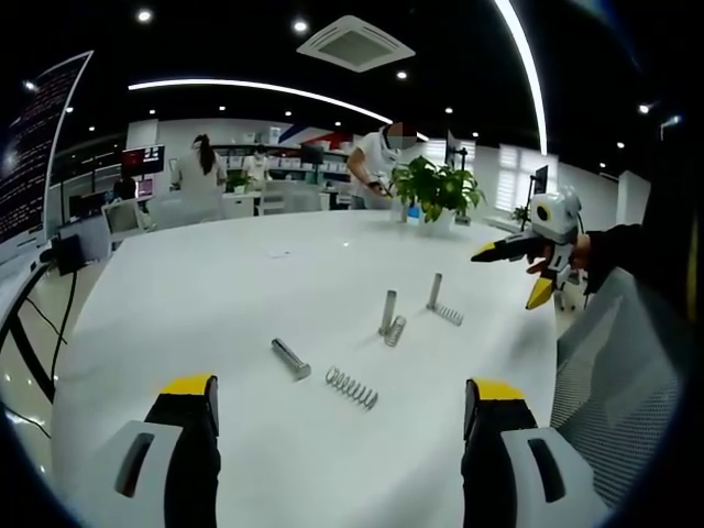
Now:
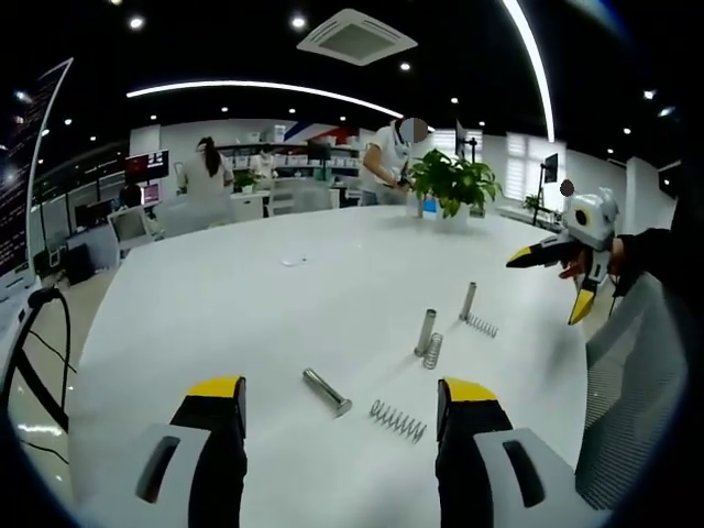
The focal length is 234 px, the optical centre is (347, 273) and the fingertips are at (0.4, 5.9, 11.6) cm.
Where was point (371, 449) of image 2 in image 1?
[326, 410]
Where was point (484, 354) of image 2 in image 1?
[448, 340]
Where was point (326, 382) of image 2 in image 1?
[291, 350]
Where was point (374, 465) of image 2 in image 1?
[326, 424]
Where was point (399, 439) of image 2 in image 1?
[352, 404]
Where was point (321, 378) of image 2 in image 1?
[287, 347]
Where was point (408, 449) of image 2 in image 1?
[361, 414]
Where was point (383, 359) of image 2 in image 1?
[346, 336]
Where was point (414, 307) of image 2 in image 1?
[383, 296]
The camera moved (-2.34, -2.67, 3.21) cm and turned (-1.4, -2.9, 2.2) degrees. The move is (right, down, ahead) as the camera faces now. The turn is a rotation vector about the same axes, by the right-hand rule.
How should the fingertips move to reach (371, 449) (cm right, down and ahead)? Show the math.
Same point in image 1: (326, 410)
Lens distortion: too large to triangulate
Depth ≈ 14.5 cm
Right of the camera ≈ 1.9 cm
Down from the camera ≈ 13.9 cm
From the fingertips = (right, down, depth) - fingertips = (1.9, 13.9, 14.5) - (0.4, 5.9, 11.6) = (1.5, 8.0, 2.9) cm
Between the fingers? no
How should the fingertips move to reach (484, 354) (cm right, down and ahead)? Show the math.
Same point in image 1: (448, 340)
Lens distortion: too large to triangulate
Depth ≈ 24.1 cm
Right of the camera ≈ 17.1 cm
Down from the camera ≈ 10.1 cm
From the fingertips = (right, down, depth) - fingertips = (17.1, 10.1, 24.1) - (0.4, 5.9, 11.6) = (16.7, 4.2, 12.5) cm
Between the fingers? no
